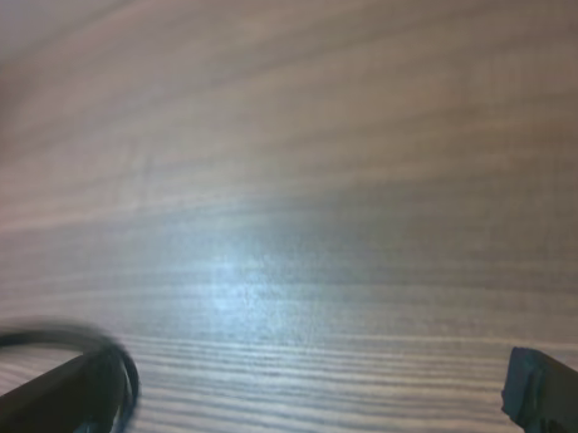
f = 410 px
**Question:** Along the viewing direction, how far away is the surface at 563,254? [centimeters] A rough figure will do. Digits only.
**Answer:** 24

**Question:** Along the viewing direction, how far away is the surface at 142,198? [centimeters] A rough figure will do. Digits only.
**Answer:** 45

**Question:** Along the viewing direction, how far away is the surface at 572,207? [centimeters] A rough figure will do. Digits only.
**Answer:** 24

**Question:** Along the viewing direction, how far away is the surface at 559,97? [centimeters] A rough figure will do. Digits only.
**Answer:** 27

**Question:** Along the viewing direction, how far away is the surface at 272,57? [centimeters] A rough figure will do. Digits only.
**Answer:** 44

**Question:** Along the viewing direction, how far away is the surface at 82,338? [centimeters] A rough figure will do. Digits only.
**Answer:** 42

